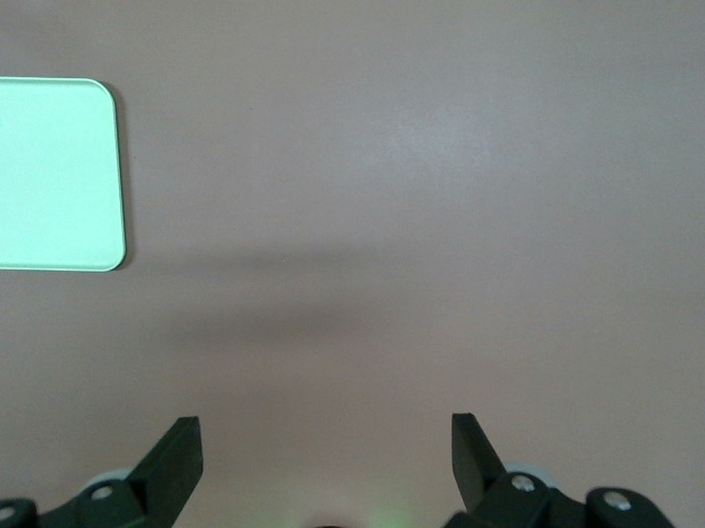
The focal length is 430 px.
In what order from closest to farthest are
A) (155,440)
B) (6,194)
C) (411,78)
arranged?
(411,78)
(6,194)
(155,440)

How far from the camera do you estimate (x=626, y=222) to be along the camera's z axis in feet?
1.946

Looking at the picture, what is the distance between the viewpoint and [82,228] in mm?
614

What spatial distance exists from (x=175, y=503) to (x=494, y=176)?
1.823ft

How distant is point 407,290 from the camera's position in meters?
0.621

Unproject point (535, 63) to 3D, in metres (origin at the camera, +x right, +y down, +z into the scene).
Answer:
(0.238, -0.268, 0.558)

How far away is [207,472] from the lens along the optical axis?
2.257 feet

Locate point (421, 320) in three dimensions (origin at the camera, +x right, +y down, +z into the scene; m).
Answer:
(0.097, 0.081, 0.629)

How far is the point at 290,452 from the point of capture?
67.6cm

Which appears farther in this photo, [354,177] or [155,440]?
[155,440]

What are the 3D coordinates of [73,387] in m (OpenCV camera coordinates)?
(-0.445, 0.193, 0.667)

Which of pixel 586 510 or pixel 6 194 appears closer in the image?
pixel 586 510

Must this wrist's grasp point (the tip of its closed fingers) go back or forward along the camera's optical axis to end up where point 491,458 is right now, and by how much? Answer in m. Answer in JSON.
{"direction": "back", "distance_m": 0.047}

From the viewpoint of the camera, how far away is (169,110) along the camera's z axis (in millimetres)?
583

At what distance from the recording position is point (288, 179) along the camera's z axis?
59.6 cm

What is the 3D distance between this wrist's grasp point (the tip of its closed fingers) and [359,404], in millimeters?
517

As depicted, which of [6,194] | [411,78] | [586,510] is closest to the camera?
[586,510]

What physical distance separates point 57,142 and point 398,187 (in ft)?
1.581

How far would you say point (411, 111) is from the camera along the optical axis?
57.4cm

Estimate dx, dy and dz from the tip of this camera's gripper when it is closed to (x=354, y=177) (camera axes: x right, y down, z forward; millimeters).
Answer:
(9, -182, 429)

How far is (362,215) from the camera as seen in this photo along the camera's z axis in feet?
1.976

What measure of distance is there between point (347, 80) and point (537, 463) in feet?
2.107

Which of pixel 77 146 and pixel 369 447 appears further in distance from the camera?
pixel 369 447

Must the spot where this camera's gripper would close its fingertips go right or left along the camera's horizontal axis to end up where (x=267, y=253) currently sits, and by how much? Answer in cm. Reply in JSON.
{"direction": "left", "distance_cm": 11.7}

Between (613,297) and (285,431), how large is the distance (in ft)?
1.746

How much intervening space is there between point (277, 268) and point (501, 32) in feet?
1.444

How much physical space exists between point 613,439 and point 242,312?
60.2 cm
